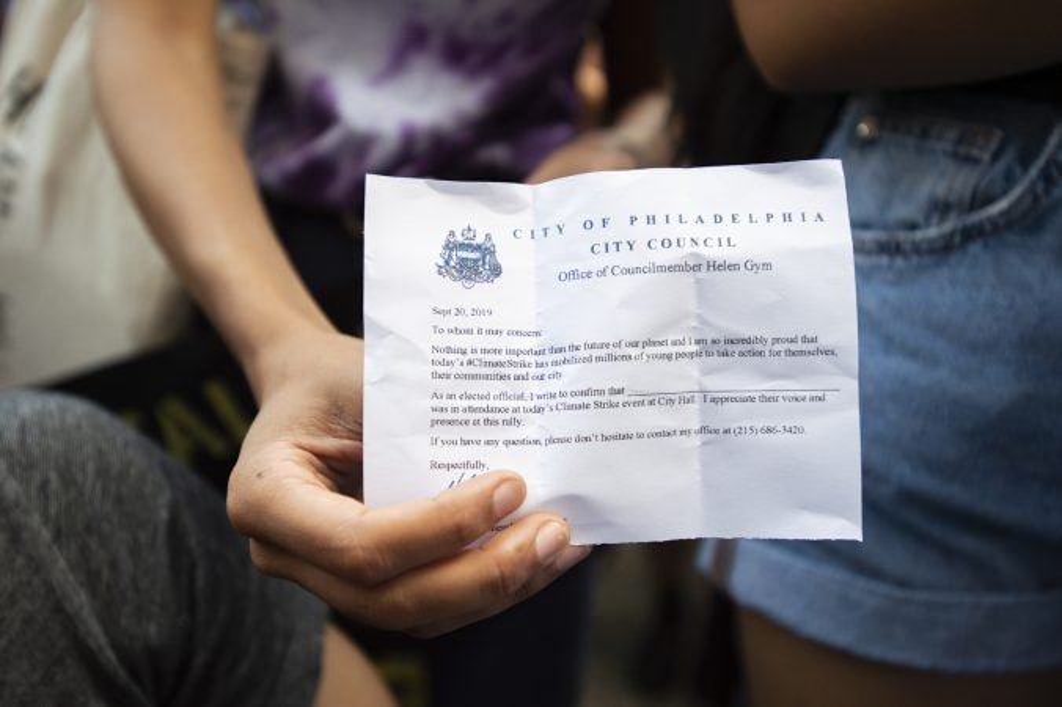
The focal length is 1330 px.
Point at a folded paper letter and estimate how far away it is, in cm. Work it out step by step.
Position in the image: (619, 349)
Opposite edges: (365, 316), (855, 373)
Size in pixels = sqrt((855 - 365)**2 + (373 - 316)**2) = 493 px
Real size ~ 14.1 cm
Distance from the camera = focal length * real size / size in pixels = 1330 * 14.1 / 493 = 38.0 cm
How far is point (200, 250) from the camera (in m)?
0.50
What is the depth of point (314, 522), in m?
0.38
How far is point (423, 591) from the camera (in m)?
0.38
